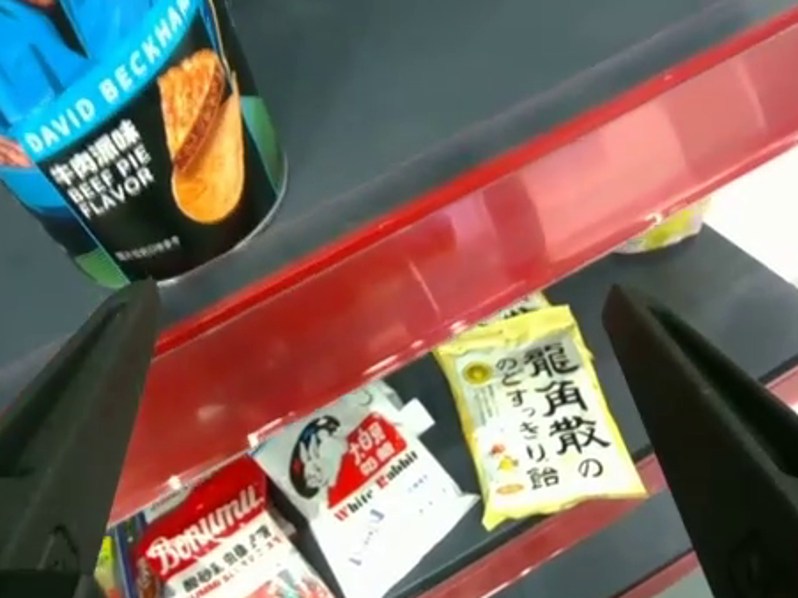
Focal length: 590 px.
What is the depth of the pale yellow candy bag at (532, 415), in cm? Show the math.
Actual span ~ 12.8 cm
Edge pixels: (464, 436), (603, 394)
Span in pixels = sqrt((603 - 464)**2 + (436 - 394)**2) = 145 px
Depth = focal length * actual span / span in pixels = 590 * 12.8 / 145 = 52.1 cm
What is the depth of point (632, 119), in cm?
15.6
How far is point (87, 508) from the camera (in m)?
0.090
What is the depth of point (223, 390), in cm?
14.8
